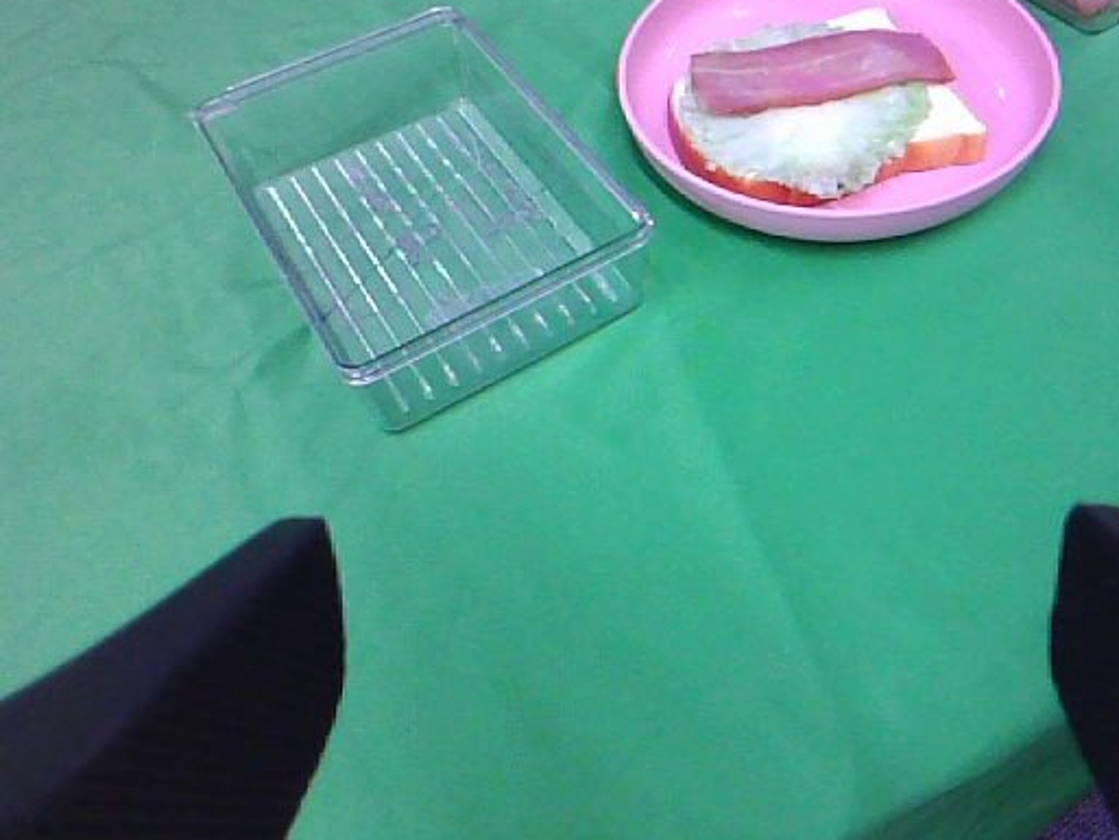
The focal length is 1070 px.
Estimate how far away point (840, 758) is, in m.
0.34
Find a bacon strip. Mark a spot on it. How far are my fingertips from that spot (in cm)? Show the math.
Where the fingertips would meet: at (692, 586), depth ≈ 12.1 cm
Bacon strip: at (836, 66), depth ≈ 51.8 cm
Forward = object depth - fingertip depth = 51.8 - 12.1 = 39.7 cm
Right of the fingertips ≈ 6.9 cm
Down from the fingertips ≈ -14.6 cm
Distance = sqrt(forward^2 + right^2 + down^2) = sqrt(39.7^2 + 6.9^2 + (-14.6)^2) = 42.9 cm
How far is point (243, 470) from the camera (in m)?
0.42
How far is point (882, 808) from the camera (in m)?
0.34
